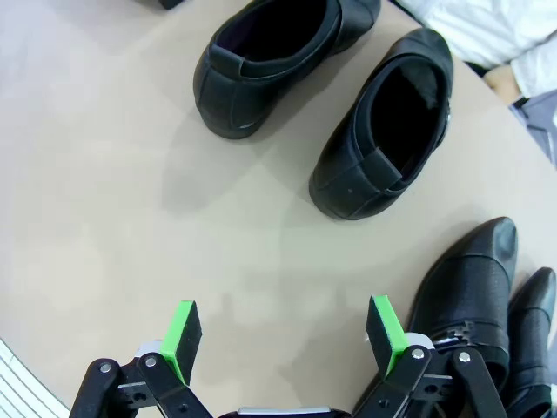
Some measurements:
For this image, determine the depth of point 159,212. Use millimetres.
253 mm
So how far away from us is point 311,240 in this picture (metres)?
0.269 m
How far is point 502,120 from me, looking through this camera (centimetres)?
33.0 cm
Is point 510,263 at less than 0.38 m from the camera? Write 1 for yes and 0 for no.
1
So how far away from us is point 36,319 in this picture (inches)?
8.6 in
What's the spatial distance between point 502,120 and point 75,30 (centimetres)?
54.3 cm
